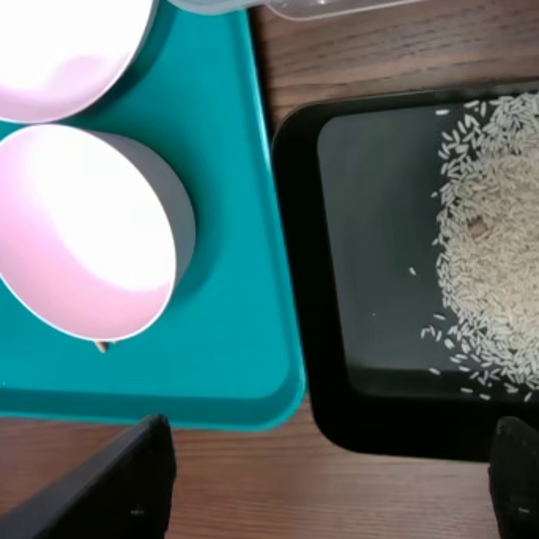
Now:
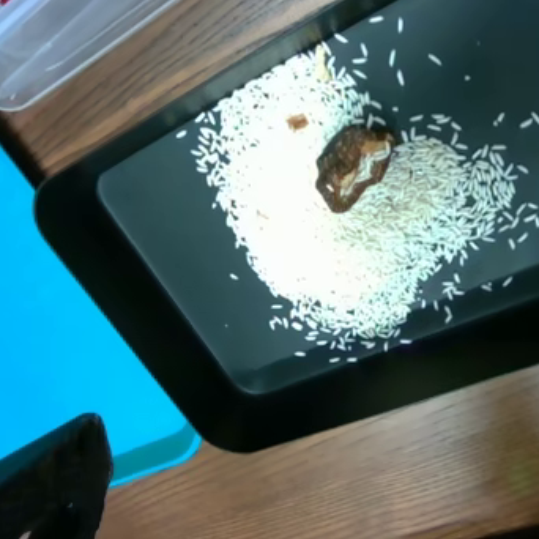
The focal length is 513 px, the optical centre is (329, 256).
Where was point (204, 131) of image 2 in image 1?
[467, 119]
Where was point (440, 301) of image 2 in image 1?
out of view
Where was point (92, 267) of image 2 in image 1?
[292, 207]
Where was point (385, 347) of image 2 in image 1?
[526, 398]
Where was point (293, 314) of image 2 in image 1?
[452, 331]
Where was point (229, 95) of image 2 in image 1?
[515, 95]
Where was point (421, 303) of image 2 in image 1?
out of view
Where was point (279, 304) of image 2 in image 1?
[443, 316]
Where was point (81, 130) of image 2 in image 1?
[335, 66]
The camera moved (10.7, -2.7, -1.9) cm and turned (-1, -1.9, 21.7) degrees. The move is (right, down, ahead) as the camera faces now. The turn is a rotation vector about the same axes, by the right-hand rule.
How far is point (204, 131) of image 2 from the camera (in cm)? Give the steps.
Match in image 1: (467, 119)
Lens distortion: small
Corrected for the turn = (467, 119) rotated by (1, 1.9, -21.7) degrees = (423, 63)
Shift in x = 423 - 204 = 219 px
Pixels from centre = 423 - 329 = 94 px
Depth = (focal length * move right - pixels from centre * move ahead) / shift = (513 * 10.7 - 94 * (-1.9)) / 219 = (5489.1 - (-178.6)) / 219 = 5667.7 / 219 = 25.9 cm
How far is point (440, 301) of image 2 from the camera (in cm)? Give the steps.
Match in image 1: out of view, so can't triangulate
Depth by eye ≈ 28.1 cm
